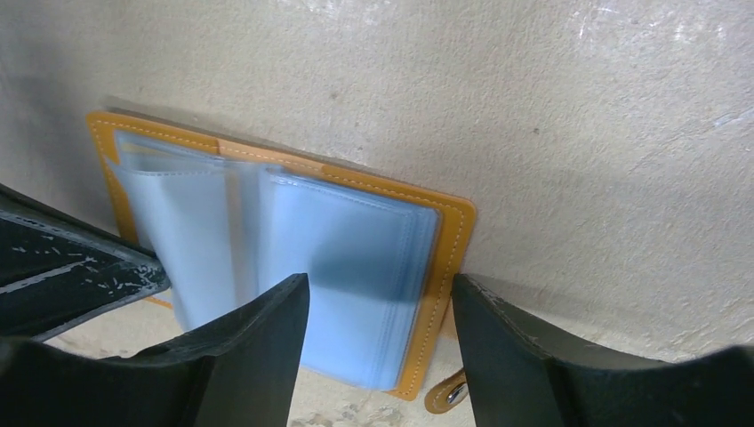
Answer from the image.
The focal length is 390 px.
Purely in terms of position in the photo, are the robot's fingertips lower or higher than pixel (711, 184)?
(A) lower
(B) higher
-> A
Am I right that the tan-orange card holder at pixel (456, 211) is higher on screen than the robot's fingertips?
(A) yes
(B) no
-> A
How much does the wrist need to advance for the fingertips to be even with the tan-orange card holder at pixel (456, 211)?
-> 1.5 cm
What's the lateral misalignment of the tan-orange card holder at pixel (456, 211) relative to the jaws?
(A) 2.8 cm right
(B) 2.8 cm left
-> A
